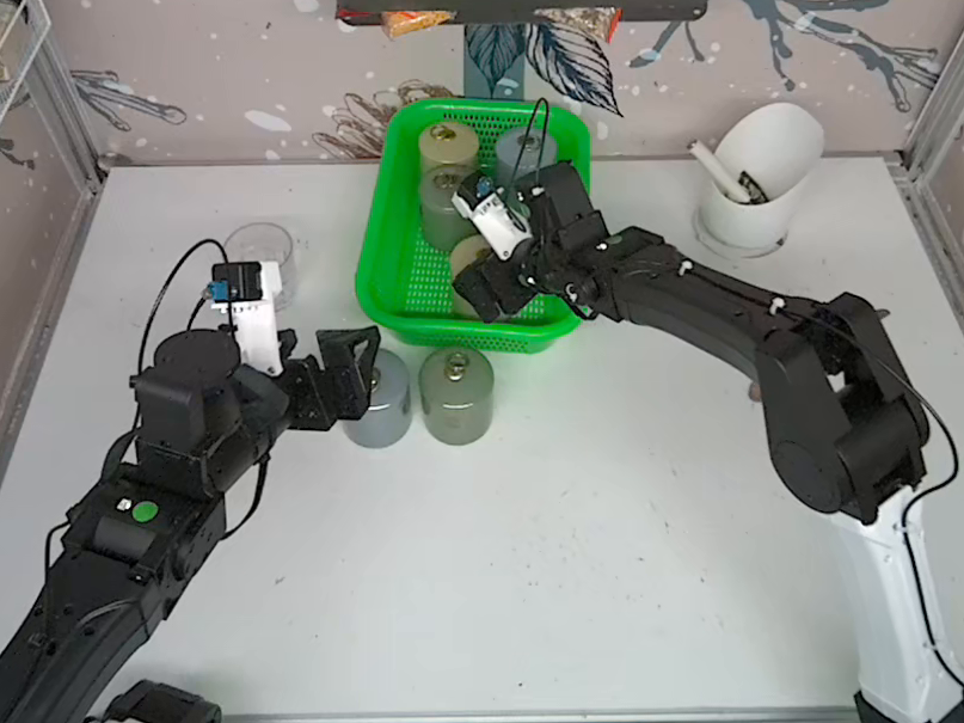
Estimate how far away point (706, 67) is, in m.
1.181
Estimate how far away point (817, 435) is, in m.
0.572
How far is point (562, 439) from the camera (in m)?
0.950
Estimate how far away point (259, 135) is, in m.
1.244
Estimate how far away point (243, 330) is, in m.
0.677
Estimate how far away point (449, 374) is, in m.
0.904
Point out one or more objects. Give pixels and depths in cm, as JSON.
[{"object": "white utensil holder cup", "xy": [772, 149], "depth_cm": 106.9}, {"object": "white spoon in holder", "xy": [697, 147], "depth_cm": 103.8}]
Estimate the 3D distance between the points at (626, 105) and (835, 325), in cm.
68.5
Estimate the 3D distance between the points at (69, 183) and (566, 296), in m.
0.814
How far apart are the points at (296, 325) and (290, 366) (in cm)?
42.0
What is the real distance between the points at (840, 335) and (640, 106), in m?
0.692
